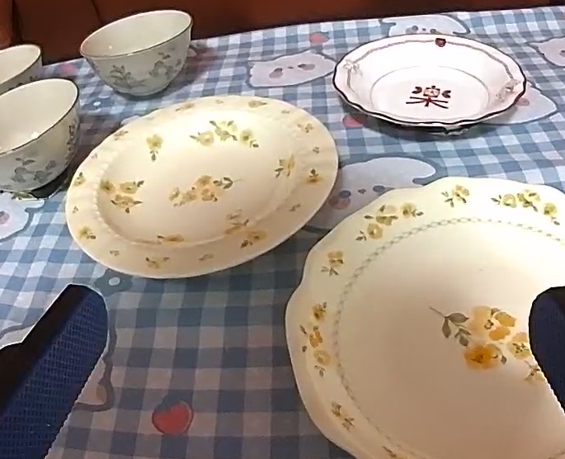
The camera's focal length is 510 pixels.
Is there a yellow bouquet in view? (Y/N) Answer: Y
